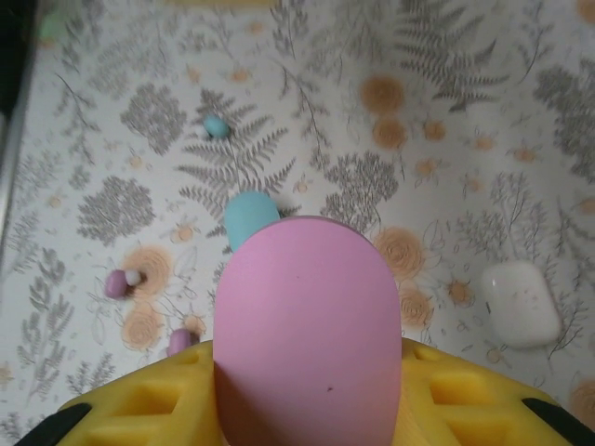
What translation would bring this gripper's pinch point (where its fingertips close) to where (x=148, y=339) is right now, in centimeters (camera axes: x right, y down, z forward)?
(-11.2, 4.9, 16.9)

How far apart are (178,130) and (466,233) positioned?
256 mm

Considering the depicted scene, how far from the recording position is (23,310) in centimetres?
26.9

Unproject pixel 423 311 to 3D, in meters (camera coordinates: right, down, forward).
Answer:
(0.091, 0.066, 0.267)

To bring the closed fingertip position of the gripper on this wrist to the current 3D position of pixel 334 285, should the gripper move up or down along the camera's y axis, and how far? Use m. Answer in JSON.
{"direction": "up", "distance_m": 0.023}

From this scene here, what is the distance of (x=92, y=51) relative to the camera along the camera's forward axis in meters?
0.345

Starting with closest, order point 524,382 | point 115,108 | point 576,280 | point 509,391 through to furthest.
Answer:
point 509,391 < point 524,382 < point 576,280 < point 115,108

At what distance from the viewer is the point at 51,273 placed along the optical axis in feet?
0.911

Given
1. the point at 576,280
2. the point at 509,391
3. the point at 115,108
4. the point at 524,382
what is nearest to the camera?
the point at 509,391

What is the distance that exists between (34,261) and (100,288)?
60 millimetres

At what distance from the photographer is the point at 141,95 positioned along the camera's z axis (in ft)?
1.078

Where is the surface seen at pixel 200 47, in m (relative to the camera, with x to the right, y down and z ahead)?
(-0.096, -0.167, 0.345)

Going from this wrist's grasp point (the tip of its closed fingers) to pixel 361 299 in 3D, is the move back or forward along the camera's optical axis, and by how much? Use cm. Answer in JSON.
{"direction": "back", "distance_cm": 1.9}

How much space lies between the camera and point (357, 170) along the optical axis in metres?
0.304

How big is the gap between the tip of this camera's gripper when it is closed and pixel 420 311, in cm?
19.7

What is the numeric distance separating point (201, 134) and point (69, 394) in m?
0.220

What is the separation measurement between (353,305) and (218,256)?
0.220m

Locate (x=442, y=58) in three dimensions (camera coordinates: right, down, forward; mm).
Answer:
(135, -155, 340)

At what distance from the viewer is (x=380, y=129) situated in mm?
315

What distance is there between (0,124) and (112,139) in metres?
0.105

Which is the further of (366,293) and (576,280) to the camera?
(576,280)

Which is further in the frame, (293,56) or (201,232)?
(293,56)

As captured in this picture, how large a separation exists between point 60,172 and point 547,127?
0.422m

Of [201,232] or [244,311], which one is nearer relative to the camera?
[244,311]

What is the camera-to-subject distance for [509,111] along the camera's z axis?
0.320 meters

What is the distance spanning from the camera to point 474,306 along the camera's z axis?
0.879 feet

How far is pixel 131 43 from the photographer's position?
1.141 feet
